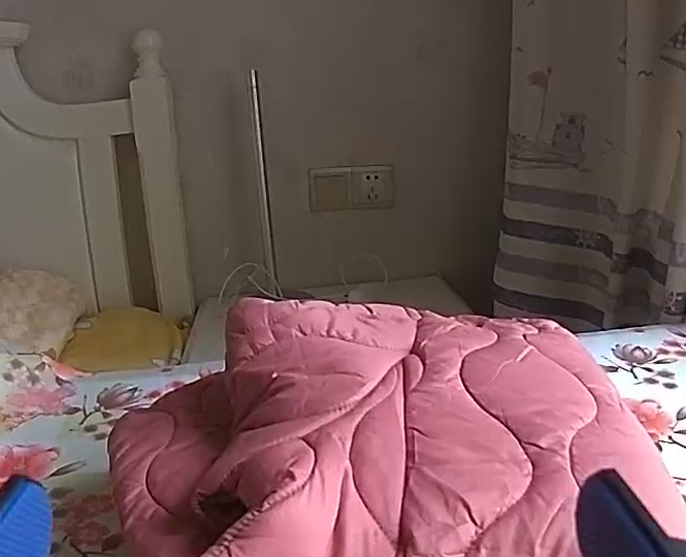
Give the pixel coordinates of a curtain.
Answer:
[617, 35]

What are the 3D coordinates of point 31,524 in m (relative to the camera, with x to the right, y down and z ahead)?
(-0.056, 0.044, 0.099)

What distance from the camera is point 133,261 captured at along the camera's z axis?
50.14 inches

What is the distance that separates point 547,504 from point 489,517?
0.091 feet

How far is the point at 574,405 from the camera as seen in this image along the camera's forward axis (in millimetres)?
323

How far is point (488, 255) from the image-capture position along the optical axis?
54.55 inches

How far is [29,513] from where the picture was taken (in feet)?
0.322

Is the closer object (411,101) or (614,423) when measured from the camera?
(614,423)

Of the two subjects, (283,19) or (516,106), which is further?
(283,19)

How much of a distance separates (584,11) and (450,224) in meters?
0.557

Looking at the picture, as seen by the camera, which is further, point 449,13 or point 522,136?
point 449,13

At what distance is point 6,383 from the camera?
0.583 m

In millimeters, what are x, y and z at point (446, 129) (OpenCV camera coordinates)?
(216, -311, 1300)

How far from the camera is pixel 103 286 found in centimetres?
126.6

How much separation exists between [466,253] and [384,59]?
0.451m

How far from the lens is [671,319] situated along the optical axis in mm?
720

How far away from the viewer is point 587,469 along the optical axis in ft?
0.896

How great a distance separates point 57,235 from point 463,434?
1.146 meters

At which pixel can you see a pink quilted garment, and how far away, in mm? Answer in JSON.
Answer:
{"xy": [390, 479], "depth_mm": 264}
